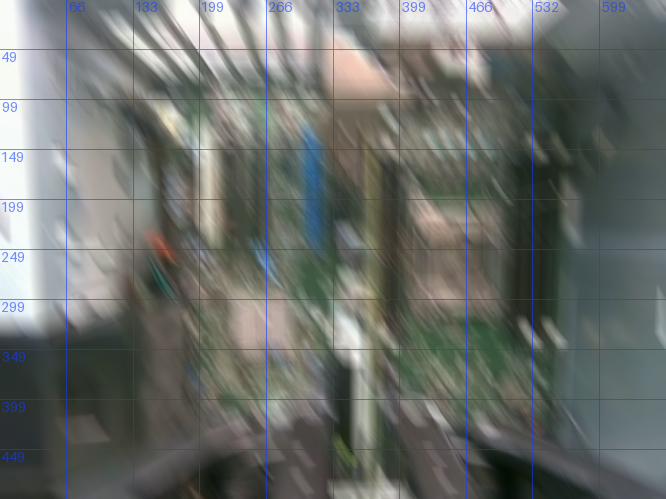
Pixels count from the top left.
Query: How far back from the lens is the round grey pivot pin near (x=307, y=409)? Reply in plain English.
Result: Somewhere near 11.0 centimeters.
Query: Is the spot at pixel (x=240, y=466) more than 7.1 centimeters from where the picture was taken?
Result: yes
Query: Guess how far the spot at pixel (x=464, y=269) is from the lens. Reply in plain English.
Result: Around 33.6 centimeters.
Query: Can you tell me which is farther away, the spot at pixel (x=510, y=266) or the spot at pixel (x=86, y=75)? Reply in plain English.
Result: The spot at pixel (x=510, y=266), by depth.
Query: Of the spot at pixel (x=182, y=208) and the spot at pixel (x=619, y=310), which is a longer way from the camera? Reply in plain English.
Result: That would be the spot at pixel (x=182, y=208).
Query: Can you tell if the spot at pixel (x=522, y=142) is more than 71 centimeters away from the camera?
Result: no
